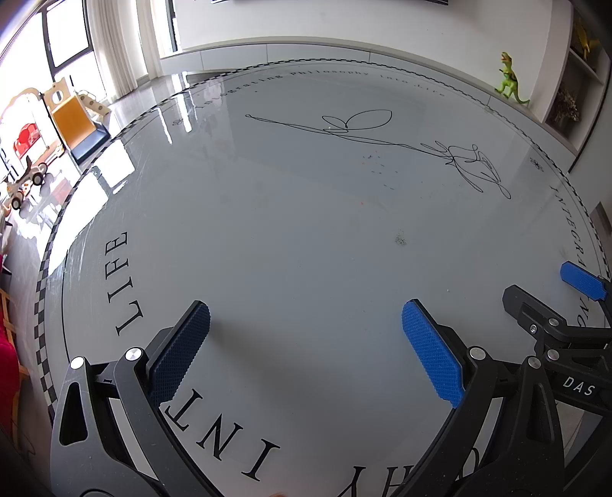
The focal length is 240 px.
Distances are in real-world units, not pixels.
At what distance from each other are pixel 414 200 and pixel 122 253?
0.23m

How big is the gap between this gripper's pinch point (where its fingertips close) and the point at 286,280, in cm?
2.0

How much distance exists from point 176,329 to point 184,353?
0.01m

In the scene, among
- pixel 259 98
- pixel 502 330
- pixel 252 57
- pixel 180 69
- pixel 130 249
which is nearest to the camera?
pixel 502 330

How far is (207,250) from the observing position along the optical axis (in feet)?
0.46

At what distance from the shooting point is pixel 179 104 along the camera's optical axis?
29.4 centimetres

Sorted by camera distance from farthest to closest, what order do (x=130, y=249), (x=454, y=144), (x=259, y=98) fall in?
1. (x=259, y=98)
2. (x=454, y=144)
3. (x=130, y=249)

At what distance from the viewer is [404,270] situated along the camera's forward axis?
133 mm

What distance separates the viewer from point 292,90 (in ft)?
0.95

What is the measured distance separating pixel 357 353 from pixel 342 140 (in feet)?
0.60

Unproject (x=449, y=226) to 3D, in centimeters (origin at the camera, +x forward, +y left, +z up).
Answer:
(15.2, -10.3, 1.4)

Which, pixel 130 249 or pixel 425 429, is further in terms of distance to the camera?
pixel 130 249

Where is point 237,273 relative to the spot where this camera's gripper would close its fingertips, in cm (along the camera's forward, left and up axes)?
(0.2, 4.1, 1.8)

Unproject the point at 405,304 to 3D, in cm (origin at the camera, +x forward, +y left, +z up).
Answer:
(12.1, -5.4, -3.3)

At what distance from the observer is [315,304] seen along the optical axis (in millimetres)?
122

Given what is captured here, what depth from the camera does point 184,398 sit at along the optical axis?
0.09 meters

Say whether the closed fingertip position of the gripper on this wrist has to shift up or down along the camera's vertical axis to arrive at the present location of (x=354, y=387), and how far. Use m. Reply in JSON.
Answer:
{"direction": "down", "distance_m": 0.033}

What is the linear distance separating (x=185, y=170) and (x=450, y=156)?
0.26 meters

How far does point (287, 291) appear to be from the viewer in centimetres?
12.7

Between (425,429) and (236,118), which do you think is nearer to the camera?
(425,429)

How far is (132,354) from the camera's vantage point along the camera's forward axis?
0.06 meters

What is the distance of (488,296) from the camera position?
120 mm

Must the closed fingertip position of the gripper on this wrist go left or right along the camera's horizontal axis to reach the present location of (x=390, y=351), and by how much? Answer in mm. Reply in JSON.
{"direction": "right", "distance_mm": 42}

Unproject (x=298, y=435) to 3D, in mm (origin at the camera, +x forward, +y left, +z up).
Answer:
(84, 4, -88)

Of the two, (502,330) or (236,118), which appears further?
(236,118)

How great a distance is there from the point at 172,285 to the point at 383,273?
12.7 cm

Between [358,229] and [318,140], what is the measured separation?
108mm
